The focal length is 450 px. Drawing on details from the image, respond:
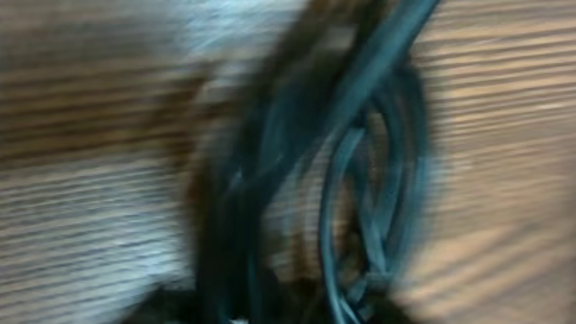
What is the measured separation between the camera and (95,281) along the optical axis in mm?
137

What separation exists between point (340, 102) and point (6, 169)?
9.7 centimetres

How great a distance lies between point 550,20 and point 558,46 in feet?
0.036

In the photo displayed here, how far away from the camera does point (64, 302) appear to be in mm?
135

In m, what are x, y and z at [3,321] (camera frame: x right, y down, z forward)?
(-0.083, 0.046, 0.131)

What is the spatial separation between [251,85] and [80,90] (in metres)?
0.048

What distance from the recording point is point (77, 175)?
0.416ft

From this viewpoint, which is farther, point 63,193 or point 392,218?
point 392,218

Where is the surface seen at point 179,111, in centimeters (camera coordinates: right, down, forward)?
(-3.2, -1.5, 13.1)

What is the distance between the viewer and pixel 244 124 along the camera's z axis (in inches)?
5.43

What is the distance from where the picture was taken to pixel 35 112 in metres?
0.119

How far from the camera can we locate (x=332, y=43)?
0.460 ft

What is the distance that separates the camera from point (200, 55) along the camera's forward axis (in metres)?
0.129

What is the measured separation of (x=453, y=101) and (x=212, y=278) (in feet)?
0.333

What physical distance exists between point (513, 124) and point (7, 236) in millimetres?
173

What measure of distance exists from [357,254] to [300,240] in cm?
2.3

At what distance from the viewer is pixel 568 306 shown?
0.206 metres

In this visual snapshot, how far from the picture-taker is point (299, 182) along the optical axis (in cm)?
14.7

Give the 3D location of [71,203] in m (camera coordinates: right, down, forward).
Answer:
(-0.062, 0.012, 0.128)

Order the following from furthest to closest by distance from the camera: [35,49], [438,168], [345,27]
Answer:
[438,168]
[345,27]
[35,49]

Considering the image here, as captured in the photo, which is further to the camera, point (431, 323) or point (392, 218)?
point (431, 323)

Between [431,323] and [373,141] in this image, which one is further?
[431,323]

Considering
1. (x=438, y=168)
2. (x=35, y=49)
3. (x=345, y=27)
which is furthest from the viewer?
(x=438, y=168)
